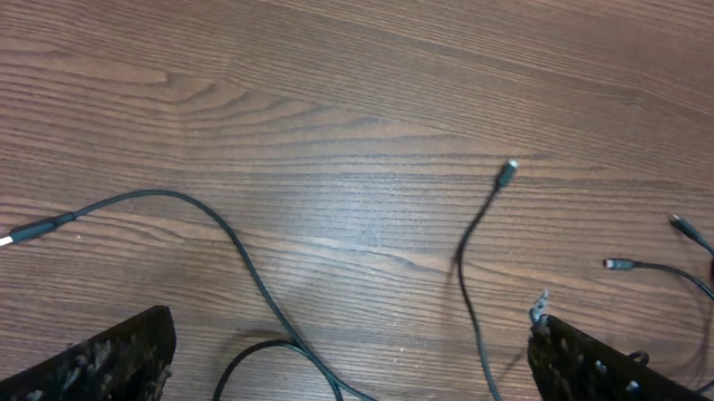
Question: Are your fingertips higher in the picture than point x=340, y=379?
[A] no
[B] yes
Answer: [B] yes

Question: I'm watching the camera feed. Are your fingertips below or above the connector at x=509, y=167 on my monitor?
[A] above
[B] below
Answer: [B] below

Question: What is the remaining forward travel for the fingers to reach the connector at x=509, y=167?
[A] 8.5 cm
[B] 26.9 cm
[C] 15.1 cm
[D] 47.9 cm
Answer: [B] 26.9 cm

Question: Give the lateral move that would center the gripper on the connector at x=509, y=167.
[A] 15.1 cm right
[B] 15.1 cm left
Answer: [A] 15.1 cm right

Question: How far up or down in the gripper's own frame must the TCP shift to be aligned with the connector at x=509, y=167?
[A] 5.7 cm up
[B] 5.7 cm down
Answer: [B] 5.7 cm down

